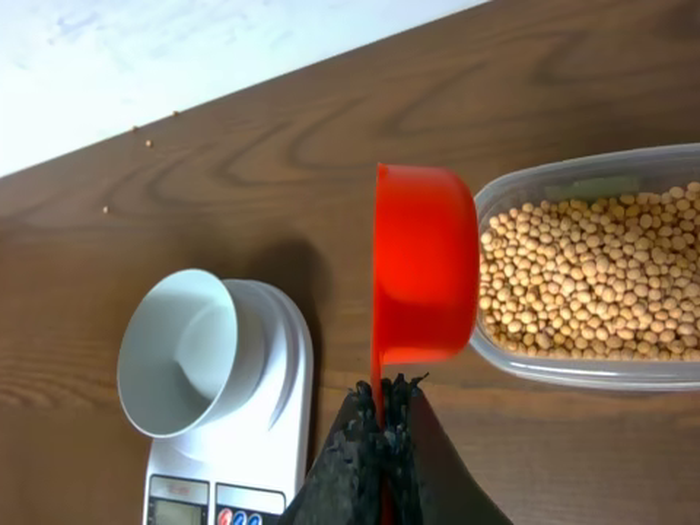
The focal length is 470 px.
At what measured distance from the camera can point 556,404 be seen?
11.29 inches

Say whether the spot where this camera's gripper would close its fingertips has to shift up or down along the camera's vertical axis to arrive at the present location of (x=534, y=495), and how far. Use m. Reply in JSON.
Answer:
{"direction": "down", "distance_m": 0.105}

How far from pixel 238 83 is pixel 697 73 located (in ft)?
1.412

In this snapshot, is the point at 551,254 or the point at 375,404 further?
the point at 551,254

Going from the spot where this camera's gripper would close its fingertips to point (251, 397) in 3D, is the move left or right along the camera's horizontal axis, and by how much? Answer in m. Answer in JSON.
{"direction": "left", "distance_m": 0.076}

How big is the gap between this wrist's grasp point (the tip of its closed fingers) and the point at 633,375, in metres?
0.179

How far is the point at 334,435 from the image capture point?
3.23 inches

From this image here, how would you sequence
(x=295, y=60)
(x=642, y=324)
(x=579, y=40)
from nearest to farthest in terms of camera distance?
(x=642, y=324) → (x=579, y=40) → (x=295, y=60)

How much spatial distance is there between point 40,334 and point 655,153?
2.163 ft

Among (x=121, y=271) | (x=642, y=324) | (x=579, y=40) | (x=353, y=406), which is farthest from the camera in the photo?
(x=121, y=271)

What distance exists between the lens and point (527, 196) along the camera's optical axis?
273 mm

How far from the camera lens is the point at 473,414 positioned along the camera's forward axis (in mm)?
309

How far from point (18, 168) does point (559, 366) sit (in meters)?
0.833

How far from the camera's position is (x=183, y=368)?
39.6 cm

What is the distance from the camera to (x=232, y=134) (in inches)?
20.71

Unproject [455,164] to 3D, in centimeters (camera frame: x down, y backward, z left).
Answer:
(-7.9, -37.6, -8.5)

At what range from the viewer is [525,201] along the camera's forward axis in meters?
0.275

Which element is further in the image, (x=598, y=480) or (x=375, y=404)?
(x=598, y=480)

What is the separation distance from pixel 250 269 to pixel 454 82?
249 millimetres

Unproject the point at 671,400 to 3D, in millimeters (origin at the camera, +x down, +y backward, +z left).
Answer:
(78, -259, -183)

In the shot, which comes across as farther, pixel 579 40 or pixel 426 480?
pixel 579 40

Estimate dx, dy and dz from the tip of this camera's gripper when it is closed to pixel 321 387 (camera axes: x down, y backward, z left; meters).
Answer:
(0.063, -0.277, 0.026)

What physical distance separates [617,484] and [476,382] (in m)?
0.098

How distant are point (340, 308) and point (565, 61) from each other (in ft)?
0.859

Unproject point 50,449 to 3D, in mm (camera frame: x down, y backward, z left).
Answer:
(198, -512, 316)

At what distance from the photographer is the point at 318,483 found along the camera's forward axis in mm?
66

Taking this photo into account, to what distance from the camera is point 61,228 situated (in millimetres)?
646
